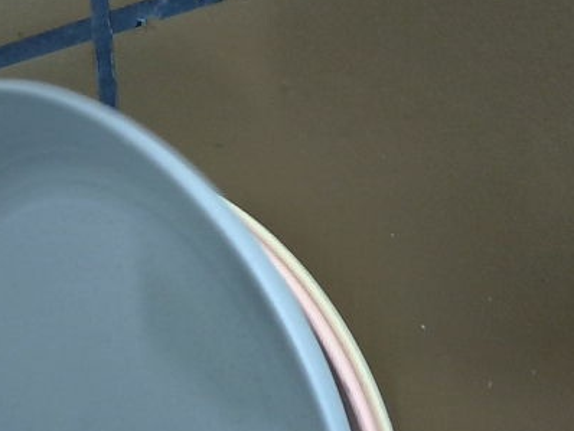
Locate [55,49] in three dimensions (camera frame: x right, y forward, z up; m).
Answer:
(-0.100, 0.284, 0.072)

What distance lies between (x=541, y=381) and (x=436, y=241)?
0.169 ft

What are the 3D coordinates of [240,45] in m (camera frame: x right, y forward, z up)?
(-0.017, 0.244, 0.063)

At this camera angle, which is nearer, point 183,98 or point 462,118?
point 462,118

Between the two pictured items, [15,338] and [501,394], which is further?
[15,338]

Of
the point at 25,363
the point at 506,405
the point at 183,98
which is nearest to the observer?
the point at 506,405

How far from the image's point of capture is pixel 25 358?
23.0 centimetres

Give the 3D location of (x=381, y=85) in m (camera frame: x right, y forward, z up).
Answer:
(0.032, 0.223, 0.044)

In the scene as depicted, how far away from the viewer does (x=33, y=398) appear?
23.0cm

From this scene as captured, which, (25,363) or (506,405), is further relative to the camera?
(25,363)

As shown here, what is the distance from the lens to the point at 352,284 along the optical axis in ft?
0.748

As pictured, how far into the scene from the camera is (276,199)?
0.781 ft

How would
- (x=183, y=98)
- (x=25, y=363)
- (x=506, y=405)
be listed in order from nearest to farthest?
(x=506, y=405) → (x=25, y=363) → (x=183, y=98)

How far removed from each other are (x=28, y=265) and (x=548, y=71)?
178 millimetres

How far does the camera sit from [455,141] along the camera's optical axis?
21.3cm

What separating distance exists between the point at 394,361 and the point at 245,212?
7.2cm

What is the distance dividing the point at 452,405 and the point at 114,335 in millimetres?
109

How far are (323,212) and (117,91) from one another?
0.101 meters

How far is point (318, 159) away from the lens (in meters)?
0.233

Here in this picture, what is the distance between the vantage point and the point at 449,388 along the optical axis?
0.217 m

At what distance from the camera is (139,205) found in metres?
0.219

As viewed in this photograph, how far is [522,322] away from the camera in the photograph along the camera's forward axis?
20.7cm

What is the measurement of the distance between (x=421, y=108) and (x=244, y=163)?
0.067m
